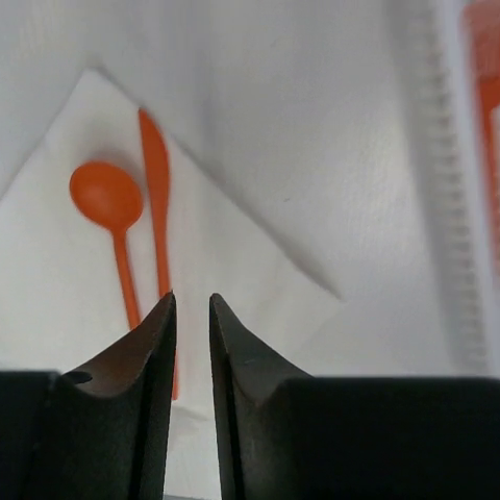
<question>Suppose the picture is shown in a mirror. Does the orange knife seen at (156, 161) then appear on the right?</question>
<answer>Yes.</answer>
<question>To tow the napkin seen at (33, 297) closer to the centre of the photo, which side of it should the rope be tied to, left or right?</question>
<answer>Right.</answer>
